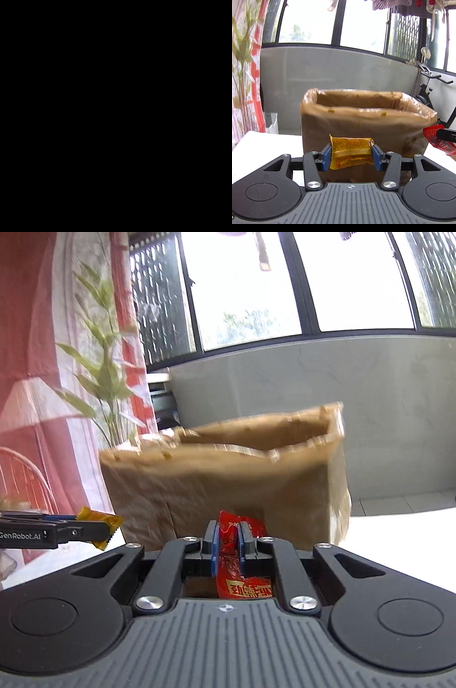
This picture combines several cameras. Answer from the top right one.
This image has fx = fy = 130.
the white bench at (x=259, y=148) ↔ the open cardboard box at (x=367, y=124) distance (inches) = 16.7
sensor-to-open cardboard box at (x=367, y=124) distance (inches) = 8.5
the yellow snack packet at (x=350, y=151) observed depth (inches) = 5.6
